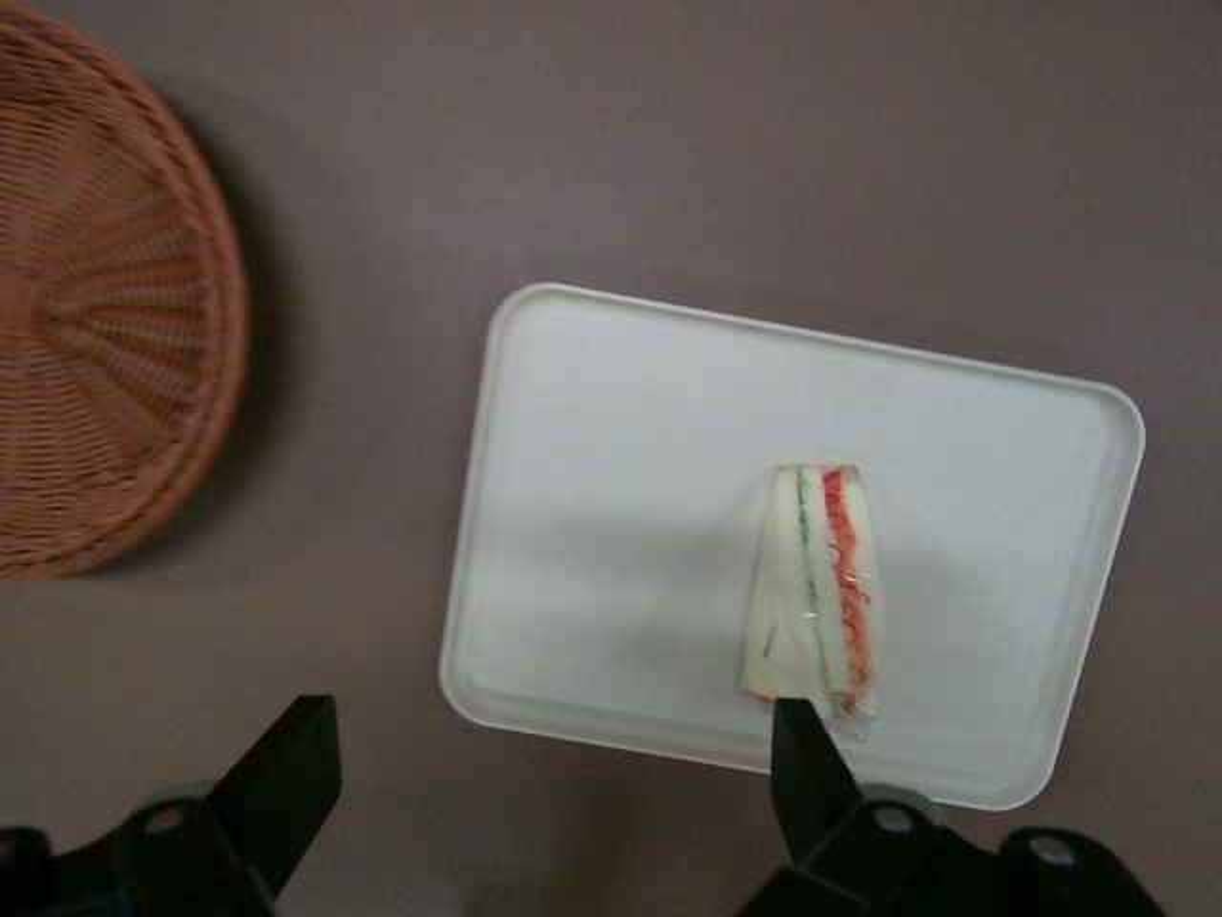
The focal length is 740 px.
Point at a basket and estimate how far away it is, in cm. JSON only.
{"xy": [121, 262], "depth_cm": 40.4}
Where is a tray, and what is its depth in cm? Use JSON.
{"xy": [638, 421], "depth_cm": 42.3}
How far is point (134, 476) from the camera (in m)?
0.411
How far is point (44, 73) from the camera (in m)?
0.366
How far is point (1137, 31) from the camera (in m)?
0.391
